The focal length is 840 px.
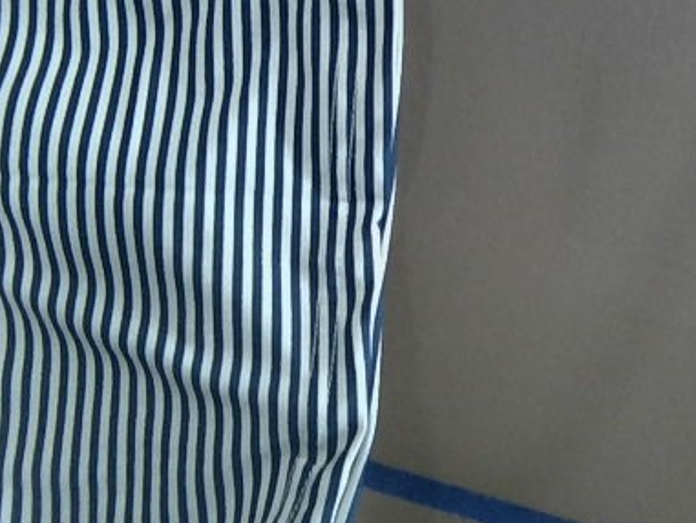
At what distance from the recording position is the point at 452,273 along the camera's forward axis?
0.279 metres

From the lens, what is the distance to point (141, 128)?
0.284 metres

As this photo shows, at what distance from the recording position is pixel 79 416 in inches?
11.62

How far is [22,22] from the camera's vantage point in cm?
29.0

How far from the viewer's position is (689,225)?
26.9 cm

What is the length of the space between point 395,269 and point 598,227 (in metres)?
0.069

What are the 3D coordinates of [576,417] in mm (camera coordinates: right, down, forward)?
(76, 52, 278)

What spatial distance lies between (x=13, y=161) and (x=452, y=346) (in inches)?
6.17

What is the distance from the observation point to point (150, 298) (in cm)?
28.8

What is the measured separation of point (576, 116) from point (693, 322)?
7.9 centimetres

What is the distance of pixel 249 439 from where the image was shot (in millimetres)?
283

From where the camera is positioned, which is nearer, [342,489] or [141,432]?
[342,489]

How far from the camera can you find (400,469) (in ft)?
0.933

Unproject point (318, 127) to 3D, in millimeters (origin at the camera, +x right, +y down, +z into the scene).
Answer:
(-10, -44, 279)

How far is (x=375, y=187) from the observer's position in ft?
0.911

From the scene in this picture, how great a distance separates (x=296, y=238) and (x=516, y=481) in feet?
0.357

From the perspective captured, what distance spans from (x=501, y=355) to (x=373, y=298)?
47mm

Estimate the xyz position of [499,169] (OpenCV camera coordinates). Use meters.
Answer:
(0.050, -0.031, 0.276)

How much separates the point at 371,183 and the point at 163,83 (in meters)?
0.077
